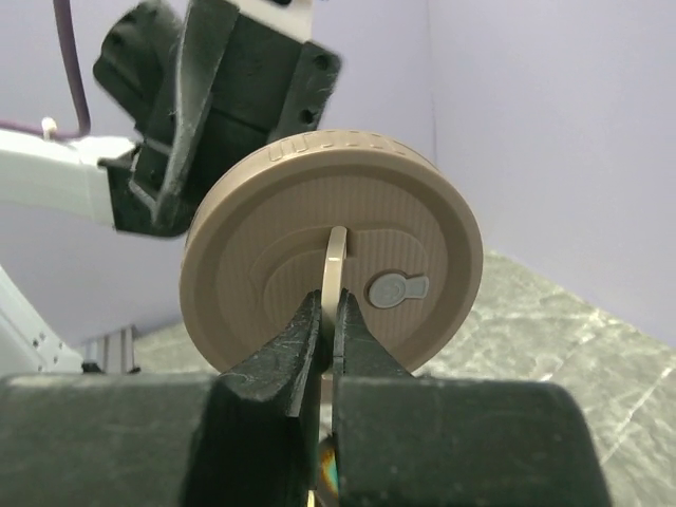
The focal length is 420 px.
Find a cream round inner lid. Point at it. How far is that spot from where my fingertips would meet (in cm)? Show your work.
Where the fingertips would meet: at (330, 302), depth: about 14.9 cm
Cream round inner lid: at (257, 242), depth: about 14.2 cm
Ahead = object depth - fingertip depth = 14.2 - 14.9 = -0.7 cm
Right of the fingertips: about -2.5 cm
Down from the fingertips: about -2.1 cm
Straight-line distance = sqrt(ahead^2 + right^2 + down^2) = sqrt((-0.7)^2 + (-2.5)^2 + (-2.1)^2) = 3.3 cm
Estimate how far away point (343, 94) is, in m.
0.801
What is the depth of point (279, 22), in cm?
21.0
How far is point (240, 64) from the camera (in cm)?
20.9
